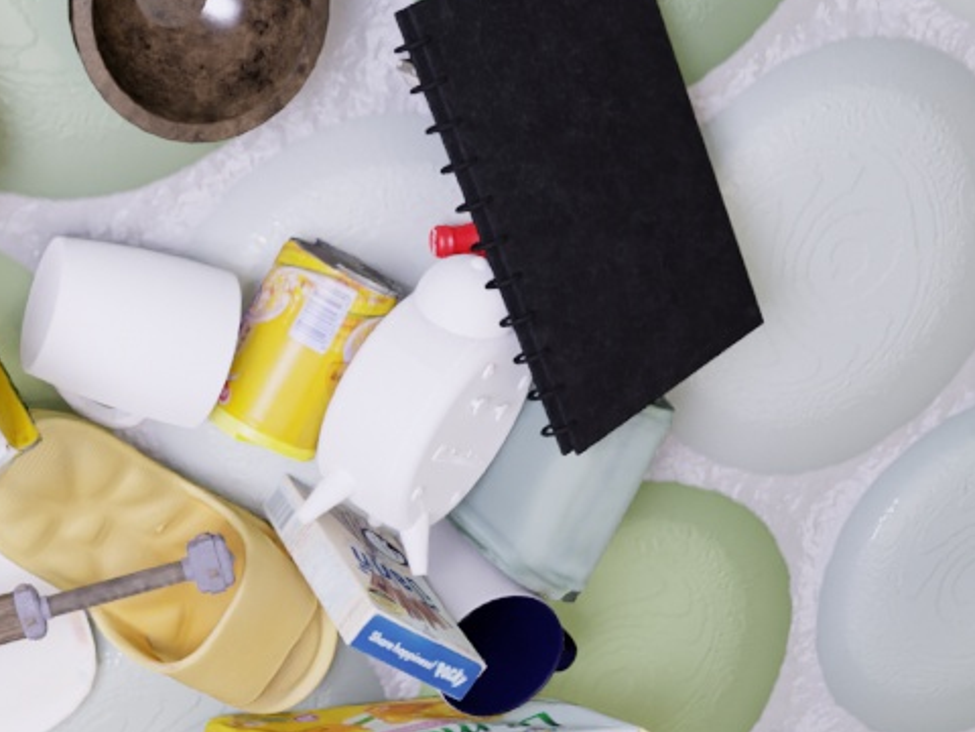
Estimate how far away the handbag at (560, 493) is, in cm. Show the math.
Edge pixels: (657, 403), (548, 600)
Actual size ≈ 12.5 cm
Apparent size = sqrt((657 - 548)^2 + (600 - 403)^2) = 225 px
Focal length ≈ 1860 px
Distance from the camera = focal length * actual size / apparent size = 1860 * 12.5 / 225 = 103.3 cm
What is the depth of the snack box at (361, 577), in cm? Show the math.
Edge pixels: (296, 483), (446, 697)
Actual size ≈ 14.0 cm
Apparent size = sqrt((446 - 296)^2 + (697 - 483)^2) = 261 px
Distance from the camera = focal length * actual size / apparent size = 1860 * 14.0 / 261 = 99.8 cm
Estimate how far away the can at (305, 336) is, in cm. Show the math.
Edge pixels: (348, 255), (247, 442)
Actual size ≈ 11.0 cm
Apparent size = sqrt((348 - 247)^2 + (442 - 255)^2) = 213 px
Distance from the camera = focal length * actual size / apparent size = 1860 * 11.0 / 213 = 96.1 cm
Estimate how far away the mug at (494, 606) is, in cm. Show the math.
Edge pixels: (457, 528), (459, 710)
Actual size ≈ 10.5 cm
Apparent size = sqrt((459 - 457)^2 + (710 - 528)^2) = 182 px
Distance from the camera = focal length * actual size / apparent size = 1860 * 10.5 / 182 = 107.3 cm
